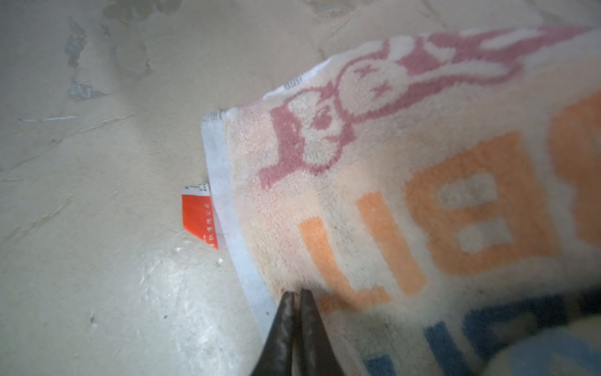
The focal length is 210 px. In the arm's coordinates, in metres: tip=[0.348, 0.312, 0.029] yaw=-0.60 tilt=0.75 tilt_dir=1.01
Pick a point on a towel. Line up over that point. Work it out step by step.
Towel: at (405, 178)
Going straight down, the gripper lands at: (296, 300)
Gap right in the image ≈ 0.038 m
Gap up in the image ≈ 0.043 m
Image right, in the arm's axes = (cos(yaw), sin(yaw)) = (cos(-0.60), sin(-0.60)) = (0.825, -0.565)
Image up, in the arm's axes = (-sin(yaw), cos(yaw)) = (0.565, 0.825)
Move = gap right × image right + gap up × image up = 0.038 × (0.825, -0.565) + 0.043 × (0.565, 0.825) = (0.056, 0.014) m
Target = tip + move = (0.348, 0.312) + (0.056, 0.014) = (0.404, 0.326) m
Distance to move = √(0.056² + 0.014²) = 0.058 m
Lined up before the move (within 0.02 m)? 0.058 ≥ 0.02, so no
